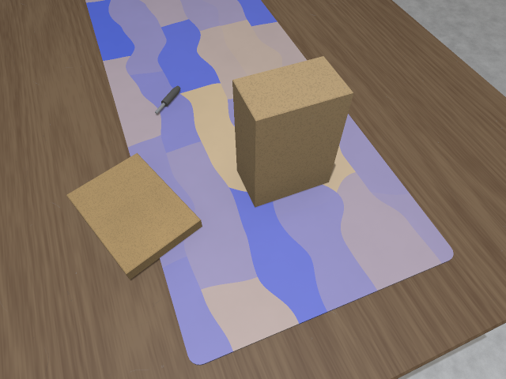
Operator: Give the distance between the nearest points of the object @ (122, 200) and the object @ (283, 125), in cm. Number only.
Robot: 5.7
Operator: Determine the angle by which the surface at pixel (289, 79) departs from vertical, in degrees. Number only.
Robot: 90
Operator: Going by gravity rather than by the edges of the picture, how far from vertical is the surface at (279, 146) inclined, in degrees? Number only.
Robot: 0
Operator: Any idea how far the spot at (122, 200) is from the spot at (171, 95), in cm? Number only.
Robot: 16.4
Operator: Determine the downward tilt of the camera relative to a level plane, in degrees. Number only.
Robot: 55
